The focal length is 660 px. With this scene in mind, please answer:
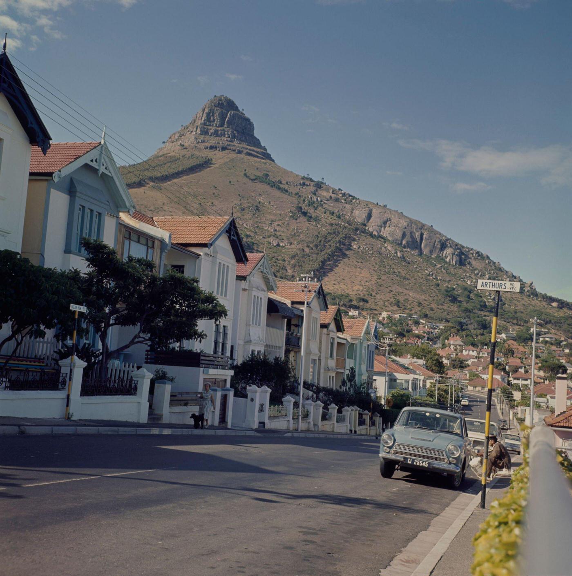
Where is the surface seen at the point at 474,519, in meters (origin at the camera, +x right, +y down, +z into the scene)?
(3.13, 3.83, 11.00)

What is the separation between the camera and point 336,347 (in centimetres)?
6488

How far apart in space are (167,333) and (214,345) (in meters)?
13.9

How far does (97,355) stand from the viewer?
947 inches

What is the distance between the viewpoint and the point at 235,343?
4212cm

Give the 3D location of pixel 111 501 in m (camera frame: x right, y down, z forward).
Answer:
(-2.33, 2.87, 8.91)

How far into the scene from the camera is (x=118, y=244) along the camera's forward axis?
30.1m

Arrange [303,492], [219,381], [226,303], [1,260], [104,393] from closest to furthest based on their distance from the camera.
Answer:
1. [303,492]
2. [1,260]
3. [104,393]
4. [219,381]
5. [226,303]

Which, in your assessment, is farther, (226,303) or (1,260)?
(226,303)

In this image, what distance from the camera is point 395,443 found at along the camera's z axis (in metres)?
15.5

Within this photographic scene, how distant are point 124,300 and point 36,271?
5.98 meters

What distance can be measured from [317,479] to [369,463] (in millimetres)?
5961

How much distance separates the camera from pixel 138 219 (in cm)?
3391

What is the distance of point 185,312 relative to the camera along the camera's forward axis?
82.7ft

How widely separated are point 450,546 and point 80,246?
68.3 feet

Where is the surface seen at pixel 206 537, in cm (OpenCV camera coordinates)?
(-91, 287, 764)

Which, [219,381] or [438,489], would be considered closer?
[438,489]

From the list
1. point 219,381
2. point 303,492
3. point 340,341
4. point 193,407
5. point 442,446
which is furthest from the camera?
point 340,341

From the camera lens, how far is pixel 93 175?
90.0 ft

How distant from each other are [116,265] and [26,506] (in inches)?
642

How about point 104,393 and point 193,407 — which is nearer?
point 104,393

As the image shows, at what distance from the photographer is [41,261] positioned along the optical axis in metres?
24.1

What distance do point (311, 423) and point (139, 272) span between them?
72.8 ft
